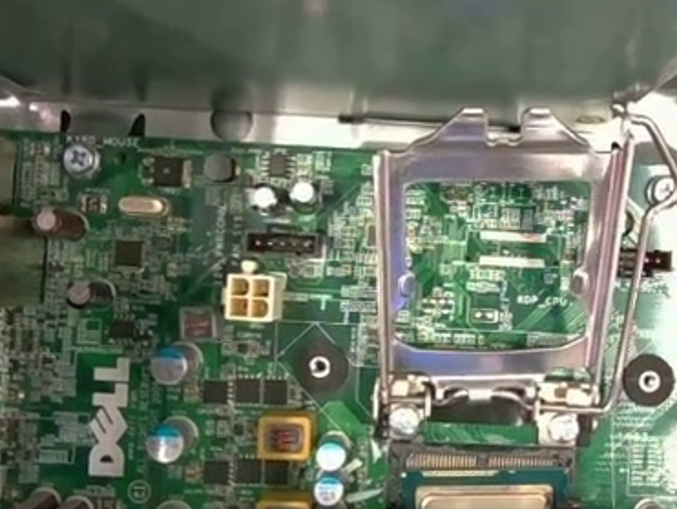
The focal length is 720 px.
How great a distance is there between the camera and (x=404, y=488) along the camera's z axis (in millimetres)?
156

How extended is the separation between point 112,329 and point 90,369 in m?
0.010

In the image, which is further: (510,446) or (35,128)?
(35,128)

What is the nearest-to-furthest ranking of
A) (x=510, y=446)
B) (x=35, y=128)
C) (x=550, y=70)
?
(x=550, y=70), (x=510, y=446), (x=35, y=128)

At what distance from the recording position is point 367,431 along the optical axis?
0.161 metres

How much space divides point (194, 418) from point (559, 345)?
82 millimetres

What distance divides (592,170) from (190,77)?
78 mm

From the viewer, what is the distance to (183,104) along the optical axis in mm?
167

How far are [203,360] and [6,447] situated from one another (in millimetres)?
47

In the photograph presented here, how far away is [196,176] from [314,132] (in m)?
0.028

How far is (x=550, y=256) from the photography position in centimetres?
15.9

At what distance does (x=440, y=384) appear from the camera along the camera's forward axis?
0.508ft

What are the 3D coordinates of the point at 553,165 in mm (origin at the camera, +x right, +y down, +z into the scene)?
(40, -17, 131)

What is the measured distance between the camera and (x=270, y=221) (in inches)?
6.45

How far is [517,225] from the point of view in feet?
0.524

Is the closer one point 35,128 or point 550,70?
point 550,70

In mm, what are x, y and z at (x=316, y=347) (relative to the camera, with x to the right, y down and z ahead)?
(-4, 21, 163)

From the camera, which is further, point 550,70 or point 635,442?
point 635,442

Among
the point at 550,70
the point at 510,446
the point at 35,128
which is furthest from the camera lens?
the point at 35,128

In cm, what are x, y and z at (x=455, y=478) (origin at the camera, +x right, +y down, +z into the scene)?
(2.5, 4.8, 15.3)

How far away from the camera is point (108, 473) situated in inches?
6.55

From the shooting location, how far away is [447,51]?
0.113m
